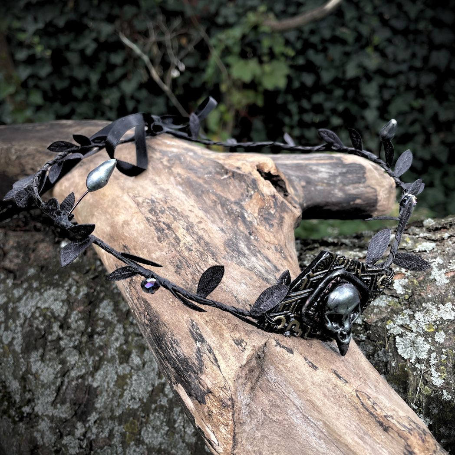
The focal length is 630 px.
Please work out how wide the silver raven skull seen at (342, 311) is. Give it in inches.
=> 0.6 in
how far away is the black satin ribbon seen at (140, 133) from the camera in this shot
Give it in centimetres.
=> 33.4 cm
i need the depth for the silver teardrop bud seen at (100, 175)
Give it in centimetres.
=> 27.9 cm
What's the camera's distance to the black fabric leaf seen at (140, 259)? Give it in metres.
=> 0.263 m
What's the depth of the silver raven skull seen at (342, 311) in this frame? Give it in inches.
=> 10.6 in
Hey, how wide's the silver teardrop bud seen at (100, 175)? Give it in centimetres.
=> 0.8 cm
